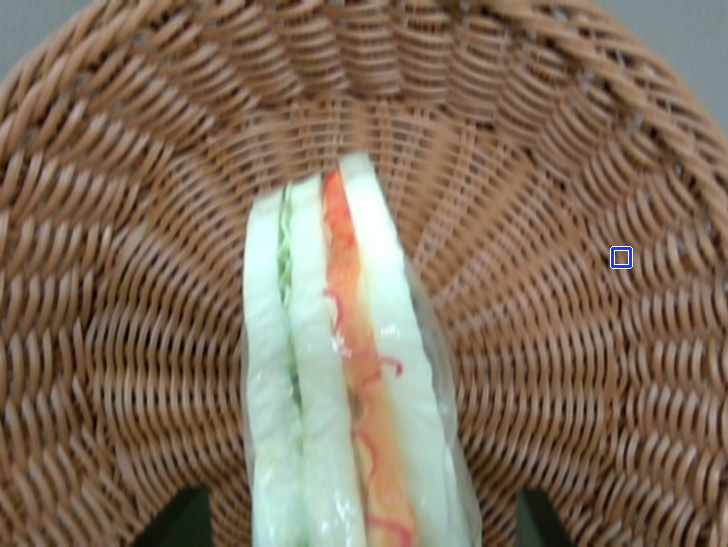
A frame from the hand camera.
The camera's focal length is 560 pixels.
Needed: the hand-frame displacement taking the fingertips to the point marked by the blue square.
9.4 centimeters right / 6.8 centimeters up / 6.2 centimeters forward
